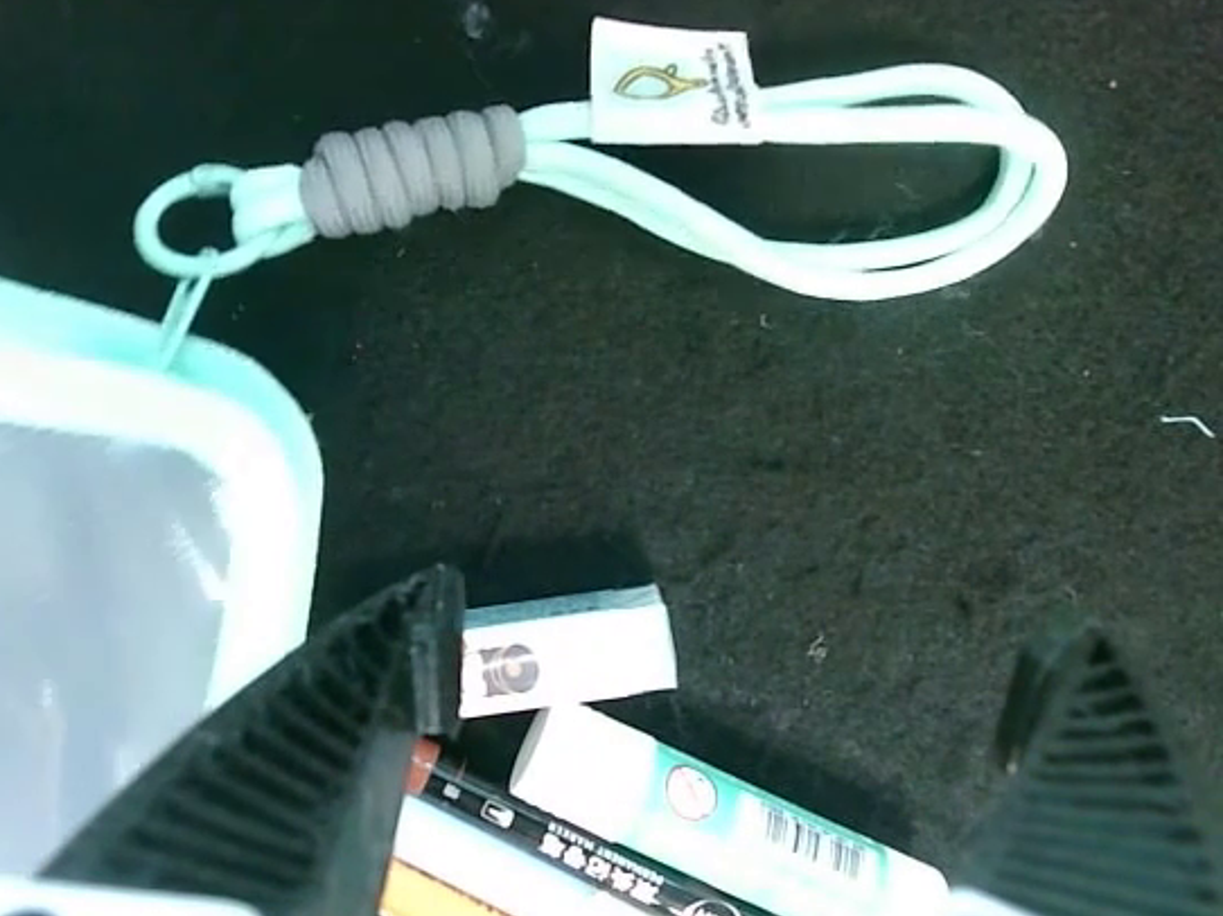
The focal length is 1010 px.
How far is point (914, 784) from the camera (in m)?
0.202
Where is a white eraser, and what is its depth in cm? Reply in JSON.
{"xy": [574, 648], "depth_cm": 18.8}
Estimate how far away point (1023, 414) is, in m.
0.194
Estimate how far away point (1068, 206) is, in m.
0.190
